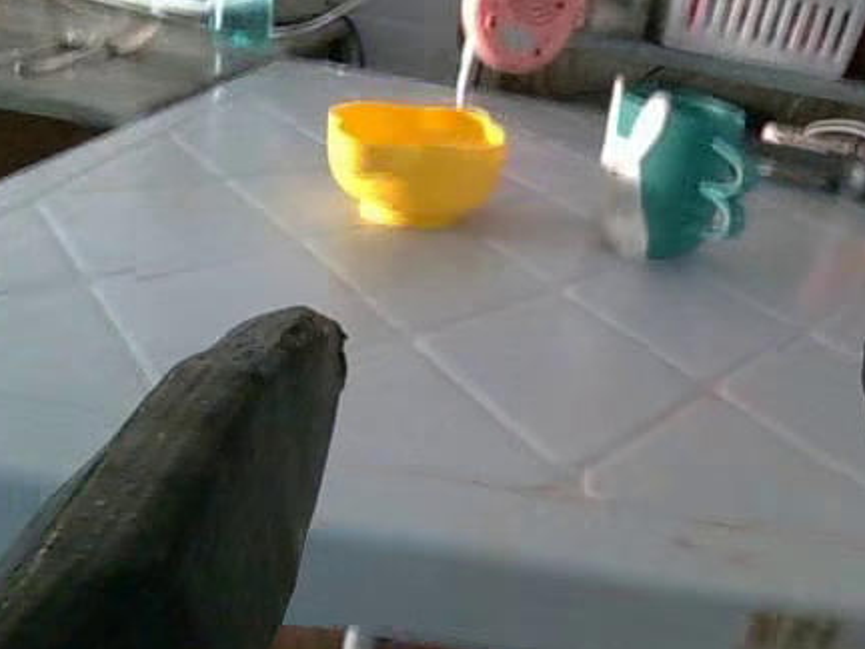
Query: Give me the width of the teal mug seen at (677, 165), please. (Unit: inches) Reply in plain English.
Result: Just about 3 inches.
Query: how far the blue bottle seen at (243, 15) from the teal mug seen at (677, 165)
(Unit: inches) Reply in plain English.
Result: About 26 inches apart.
